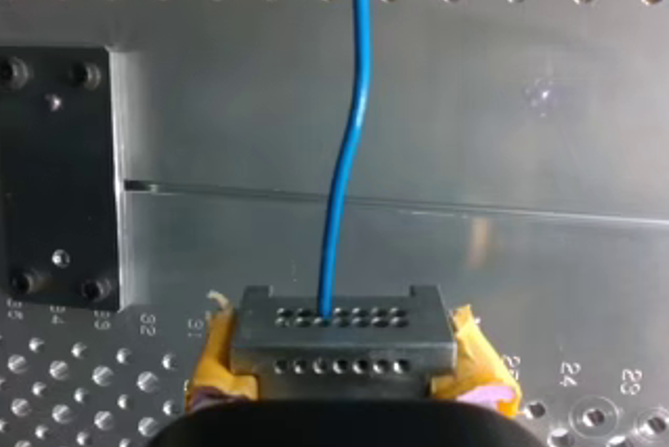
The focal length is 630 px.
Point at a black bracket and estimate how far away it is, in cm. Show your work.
Location: (51, 78)
Endpoints: (49, 46), (64, 306)
Apparent size = √((64 − 49)² + (306 − 46)²) = 260 px
Real size ≈ 9.9 cm
Distance = focal length × real size ÷ apparent size = 630 × 9.9 ÷ 260 = 24.0 cm
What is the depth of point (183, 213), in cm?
23.8
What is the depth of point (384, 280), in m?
0.228
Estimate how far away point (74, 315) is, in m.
0.258
